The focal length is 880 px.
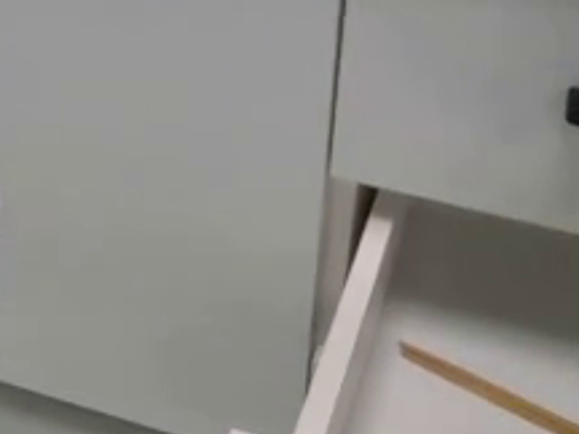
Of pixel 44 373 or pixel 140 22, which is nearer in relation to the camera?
pixel 140 22

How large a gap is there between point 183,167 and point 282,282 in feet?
0.41

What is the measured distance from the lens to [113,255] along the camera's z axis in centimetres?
73.6

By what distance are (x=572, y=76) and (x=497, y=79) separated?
42 mm

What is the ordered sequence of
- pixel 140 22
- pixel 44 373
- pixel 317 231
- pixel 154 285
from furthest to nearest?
pixel 44 373, pixel 154 285, pixel 317 231, pixel 140 22

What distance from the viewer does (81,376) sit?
0.89m

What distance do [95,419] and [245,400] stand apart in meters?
0.29

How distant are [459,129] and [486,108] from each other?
0.93 inches

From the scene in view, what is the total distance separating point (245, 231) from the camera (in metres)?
0.67

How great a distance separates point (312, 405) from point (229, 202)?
0.607 feet

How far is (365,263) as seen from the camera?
0.61 meters

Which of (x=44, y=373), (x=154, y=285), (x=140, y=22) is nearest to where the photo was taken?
(x=140, y=22)

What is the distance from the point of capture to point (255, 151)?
60.9 cm

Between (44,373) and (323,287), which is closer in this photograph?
(323,287)

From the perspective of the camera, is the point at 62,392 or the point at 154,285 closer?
the point at 154,285

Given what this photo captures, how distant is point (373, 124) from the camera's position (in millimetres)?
565

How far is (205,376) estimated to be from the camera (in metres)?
0.82

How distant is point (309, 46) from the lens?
1.765ft

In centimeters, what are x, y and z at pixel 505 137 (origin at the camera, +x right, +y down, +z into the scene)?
(13.2, -4.8, 54.5)

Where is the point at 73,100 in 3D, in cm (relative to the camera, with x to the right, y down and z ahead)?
(-15.5, -8.3, 62.7)

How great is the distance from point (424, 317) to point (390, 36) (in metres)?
0.30

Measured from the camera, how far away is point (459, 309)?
0.75 m

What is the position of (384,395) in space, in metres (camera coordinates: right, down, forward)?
(0.074, 0.142, 0.690)
